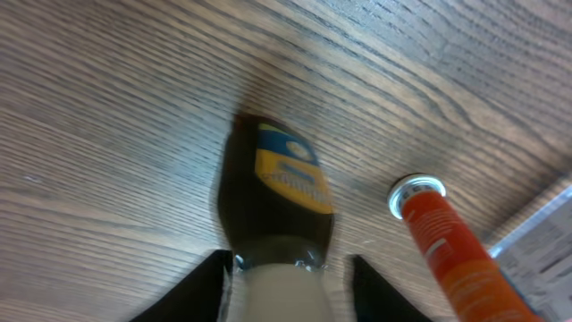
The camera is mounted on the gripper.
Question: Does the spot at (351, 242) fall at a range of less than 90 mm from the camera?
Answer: no

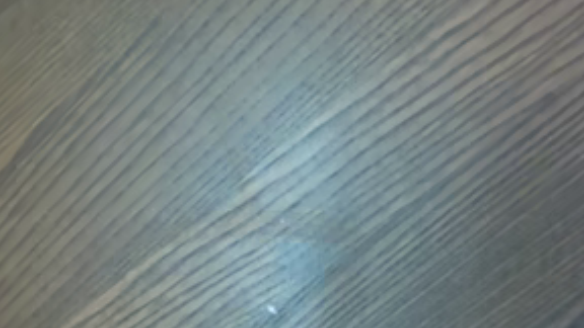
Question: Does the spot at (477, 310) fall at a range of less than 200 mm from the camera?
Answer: no

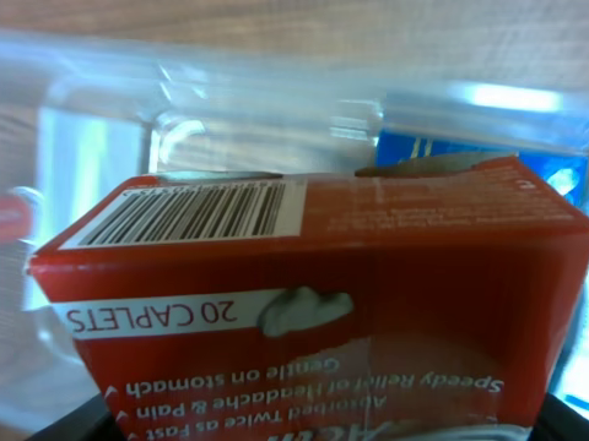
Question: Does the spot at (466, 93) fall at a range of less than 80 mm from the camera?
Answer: no

